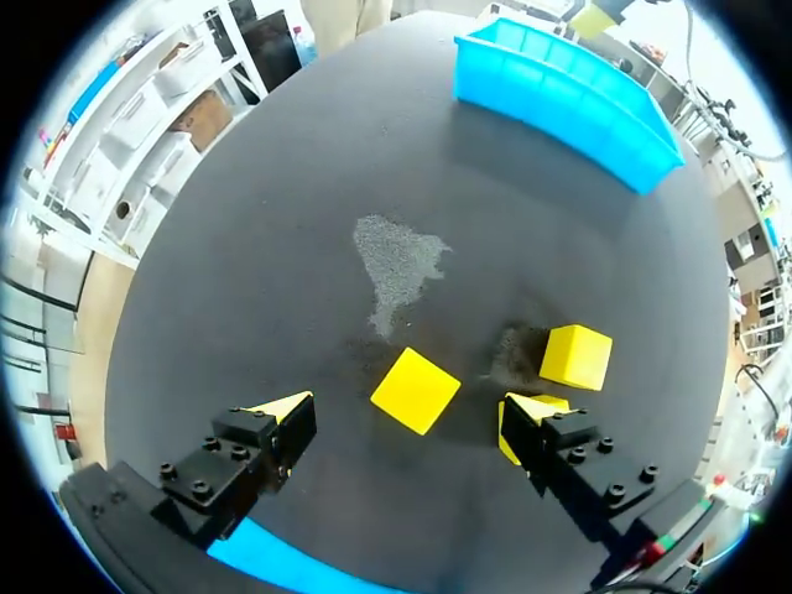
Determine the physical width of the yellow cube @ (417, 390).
Roughly 3.1 centimetres.
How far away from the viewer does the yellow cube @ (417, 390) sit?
The depth is 11.1 centimetres.
